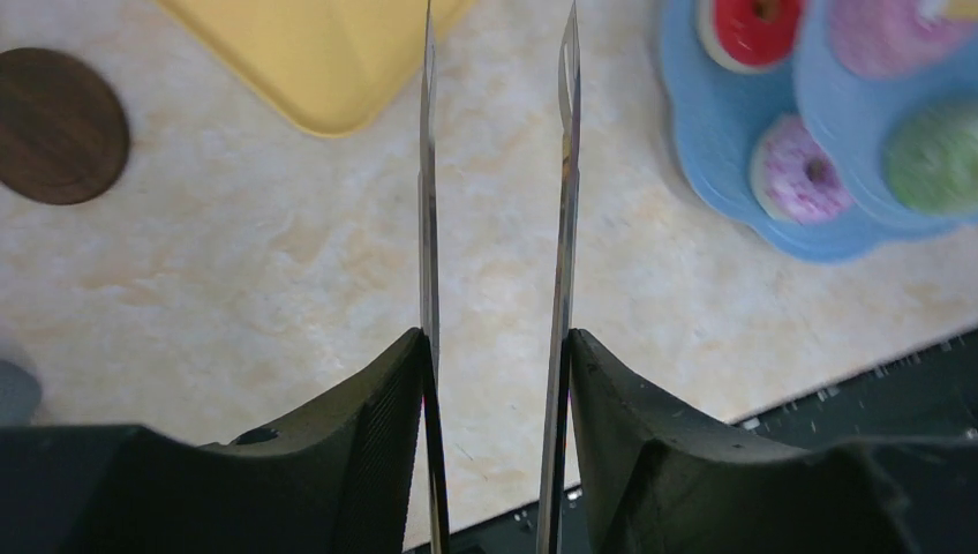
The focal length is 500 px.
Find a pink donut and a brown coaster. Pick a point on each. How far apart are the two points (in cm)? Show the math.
Pink donut: at (799, 191), depth: about 30.1 cm
Brown coaster: at (62, 118), depth: about 29.4 cm
Gap in the image plane: about 44.6 cm
Depth gap = 30.1 - 29.4 = 0.7 cm
Straight-line distance = sqrt(gap in the image plane^2 + depth gap^2) = sqrt(44.6^2 + 0.7^2) = 44.6 cm
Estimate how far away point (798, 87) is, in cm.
22.7
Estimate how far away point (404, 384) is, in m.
0.11
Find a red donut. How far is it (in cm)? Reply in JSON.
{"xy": [749, 28], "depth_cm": 28.1}
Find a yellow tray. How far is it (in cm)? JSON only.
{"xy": [328, 54], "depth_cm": 30.1}
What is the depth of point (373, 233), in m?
0.33
